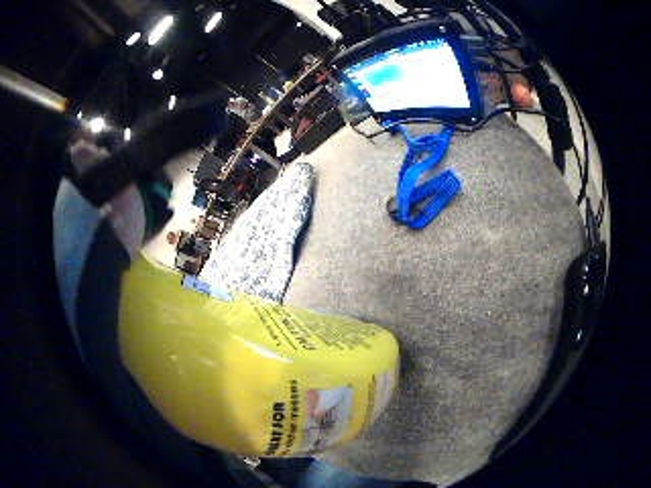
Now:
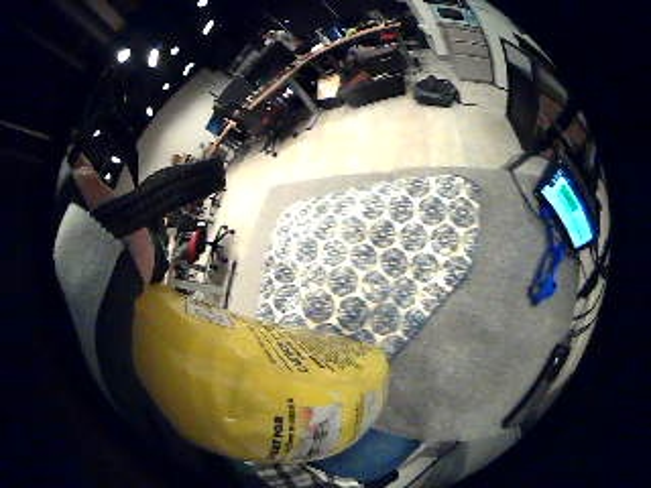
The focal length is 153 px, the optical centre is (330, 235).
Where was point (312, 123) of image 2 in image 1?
[278, 176]
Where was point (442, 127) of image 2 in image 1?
hidden
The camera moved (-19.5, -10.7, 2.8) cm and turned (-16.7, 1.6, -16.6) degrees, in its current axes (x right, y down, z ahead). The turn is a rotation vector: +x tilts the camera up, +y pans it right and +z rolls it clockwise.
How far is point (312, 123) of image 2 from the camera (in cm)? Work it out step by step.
Same point in image 1: (278, 176)
Lens distortion: too large to triangulate
Depth: about 159.6 cm
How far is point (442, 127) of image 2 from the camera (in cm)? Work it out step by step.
Same point in image 1: hidden, so can't triangulate
Depth: about 72.8 cm
